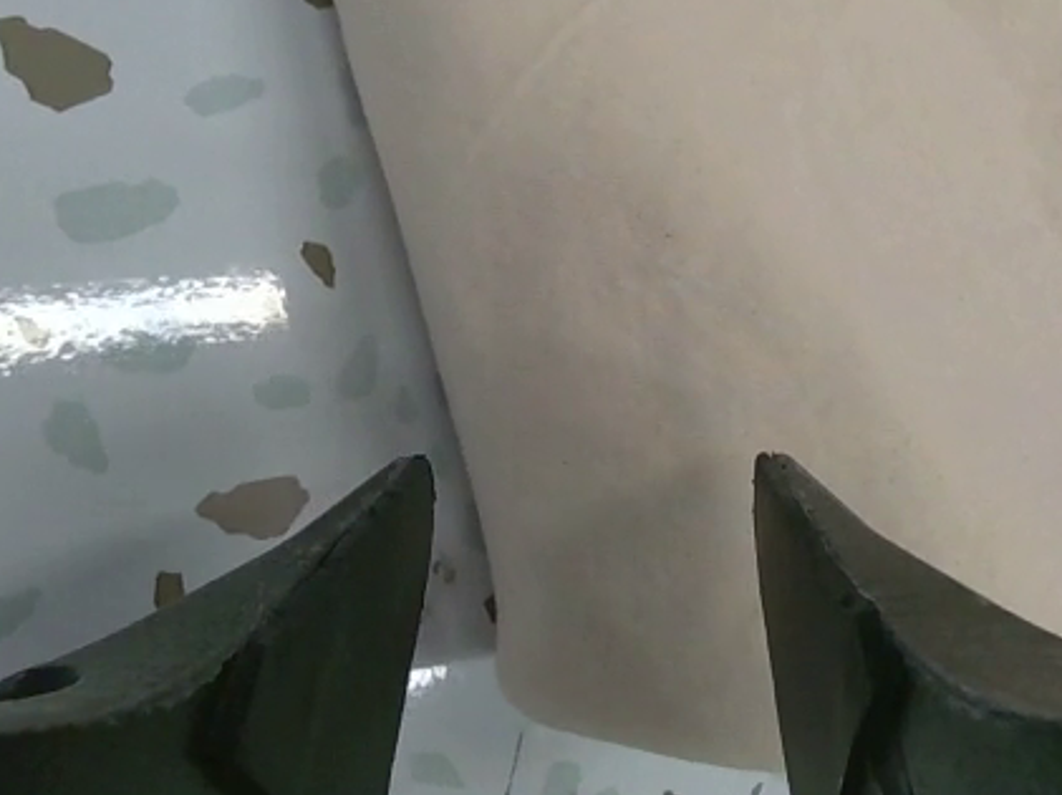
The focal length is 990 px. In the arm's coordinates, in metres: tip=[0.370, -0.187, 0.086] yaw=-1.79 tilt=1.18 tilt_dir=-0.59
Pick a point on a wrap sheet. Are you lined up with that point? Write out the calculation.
Wrap sheet: at (735, 147)
Going straight down, the gripper lands at: (365, 478)
Error right in the image ≈ 0.044 m
Error up in the image ≈ 0.065 m
Image right, in the arm's axes = (cos(yaw), sin(yaw)) = (cos(-1.79), sin(-1.79)) = (-0.217, -0.976)
Image up, in the arm's axes = (-sin(yaw), cos(yaw)) = (0.976, -0.217)
Move = error right * image right + error up * image up = 0.044 * (-0.217, -0.976) + 0.065 * (0.976, -0.217) = (0.054, -0.057) m
Target = tip + move = (0.370, -0.187) + (0.054, -0.057) = (0.424, -0.244) m
Distance to move = sqrt(0.054^2 + (-0.057)^2) = 0.079 m
Lined up (within 0.02 m)? 0.079 >= 0.02, so no
